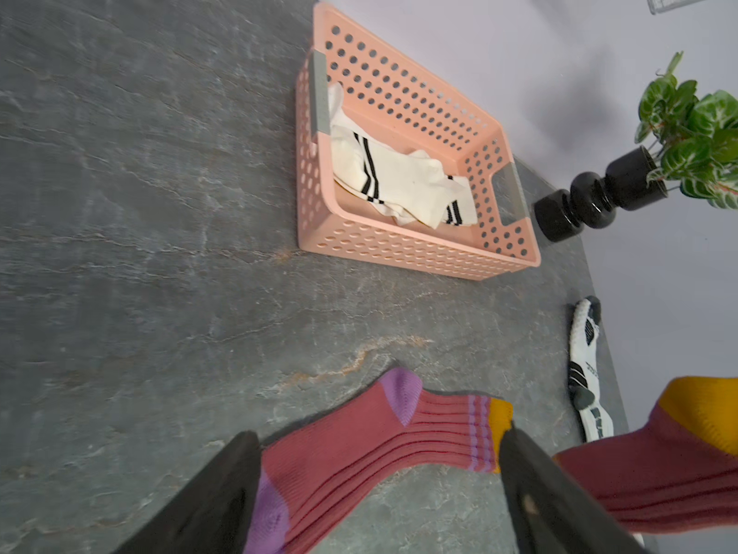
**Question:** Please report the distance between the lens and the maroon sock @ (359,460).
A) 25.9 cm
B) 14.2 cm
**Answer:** A

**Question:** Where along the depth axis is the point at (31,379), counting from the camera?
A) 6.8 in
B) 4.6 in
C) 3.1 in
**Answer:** A

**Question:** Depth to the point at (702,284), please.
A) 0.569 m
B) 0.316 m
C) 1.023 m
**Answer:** A

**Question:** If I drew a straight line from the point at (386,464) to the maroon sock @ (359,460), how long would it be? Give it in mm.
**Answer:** 27 mm

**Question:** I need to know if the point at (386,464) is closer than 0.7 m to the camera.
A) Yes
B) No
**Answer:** A

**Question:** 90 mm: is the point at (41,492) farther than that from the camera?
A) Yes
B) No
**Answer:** A

